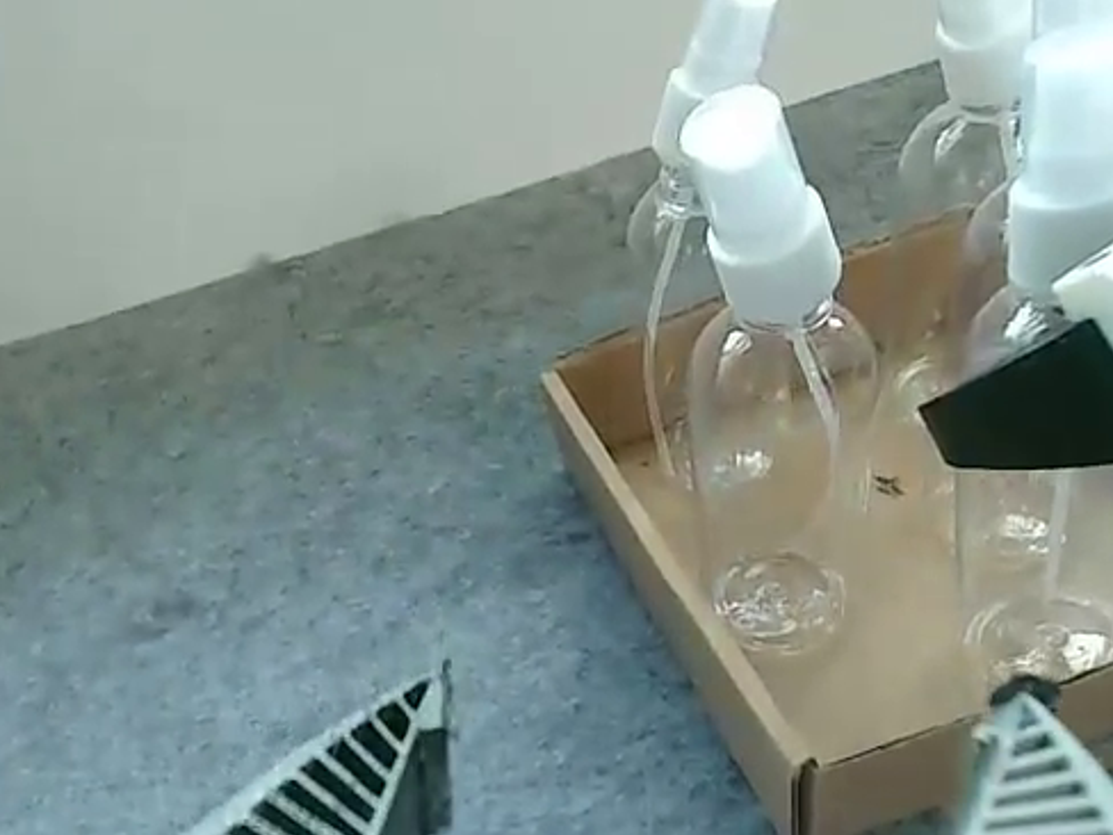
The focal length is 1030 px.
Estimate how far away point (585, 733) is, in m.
0.268
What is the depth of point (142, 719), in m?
0.303
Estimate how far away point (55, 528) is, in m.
0.371
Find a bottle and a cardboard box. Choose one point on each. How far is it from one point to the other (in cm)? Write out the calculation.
Bottle: at (785, 366), depth ≈ 20.8 cm
Cardboard box: at (826, 735), depth ≈ 25.2 cm
Difference in the image plane ≈ 8.6 cm
Depth difference = 25.2 − 20.8 = 4.4 cm
Distance = √(difference in the image plane² + depth difference²) = √(8.6² + 4.4²) = 9.7 cm
